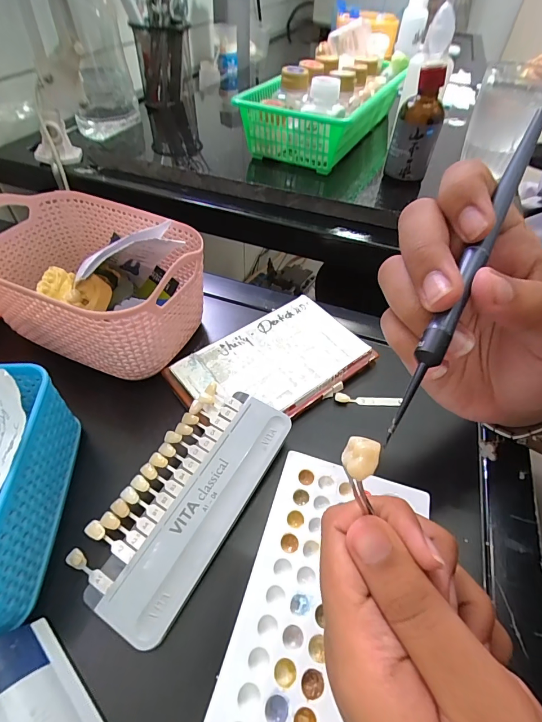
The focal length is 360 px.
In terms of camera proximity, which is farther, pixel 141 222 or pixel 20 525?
pixel 141 222

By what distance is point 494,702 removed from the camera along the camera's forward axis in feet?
0.300

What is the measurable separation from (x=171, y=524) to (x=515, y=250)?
0.714ft

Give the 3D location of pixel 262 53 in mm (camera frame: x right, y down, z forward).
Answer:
(-20, -697, 820)

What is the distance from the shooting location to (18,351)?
0.296 metres

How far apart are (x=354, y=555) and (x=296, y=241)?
30.9 centimetres

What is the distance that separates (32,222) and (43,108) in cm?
17.5

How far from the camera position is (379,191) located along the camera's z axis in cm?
37.3

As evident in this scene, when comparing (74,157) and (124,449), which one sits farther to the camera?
(74,157)

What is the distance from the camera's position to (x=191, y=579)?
0.198 m

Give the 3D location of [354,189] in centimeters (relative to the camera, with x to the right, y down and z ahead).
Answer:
(8.6, -17.7, 37.4)

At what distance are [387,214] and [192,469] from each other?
0.958ft

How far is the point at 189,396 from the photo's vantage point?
10.56 inches

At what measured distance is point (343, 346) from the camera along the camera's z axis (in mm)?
302

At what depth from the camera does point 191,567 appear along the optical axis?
7.88 inches

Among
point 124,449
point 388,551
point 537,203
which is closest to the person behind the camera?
point 388,551

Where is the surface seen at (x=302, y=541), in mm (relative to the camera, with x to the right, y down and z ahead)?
(18, 104, 209)

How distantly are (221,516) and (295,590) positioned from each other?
0.186 feet

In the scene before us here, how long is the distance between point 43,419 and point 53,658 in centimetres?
11.7

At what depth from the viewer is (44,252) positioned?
1.070ft

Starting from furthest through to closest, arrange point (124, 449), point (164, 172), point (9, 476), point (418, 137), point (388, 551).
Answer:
point (164, 172) > point (418, 137) > point (124, 449) > point (9, 476) > point (388, 551)

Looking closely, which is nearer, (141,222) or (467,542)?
(467,542)

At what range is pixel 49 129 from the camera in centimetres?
39.4
